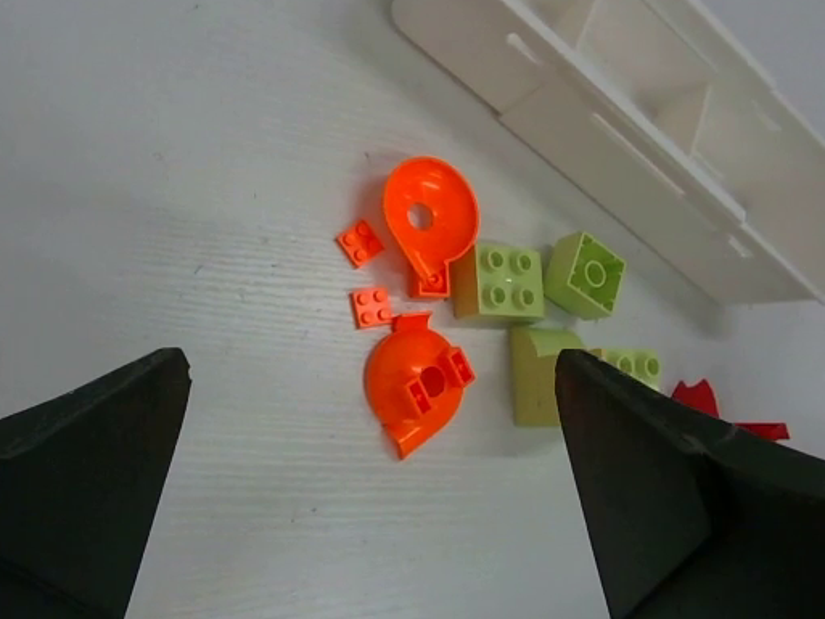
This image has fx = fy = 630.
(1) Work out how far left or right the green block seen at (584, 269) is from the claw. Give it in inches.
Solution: It comes to 3.7 in right.
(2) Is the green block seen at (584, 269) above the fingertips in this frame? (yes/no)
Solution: Yes.
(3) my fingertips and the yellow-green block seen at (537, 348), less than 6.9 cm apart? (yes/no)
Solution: No.
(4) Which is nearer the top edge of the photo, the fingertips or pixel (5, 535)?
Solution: The fingertips are nearer the top of the photo than pixel (5, 535).
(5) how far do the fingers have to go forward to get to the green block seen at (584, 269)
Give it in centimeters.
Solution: Close to 11.8 cm.
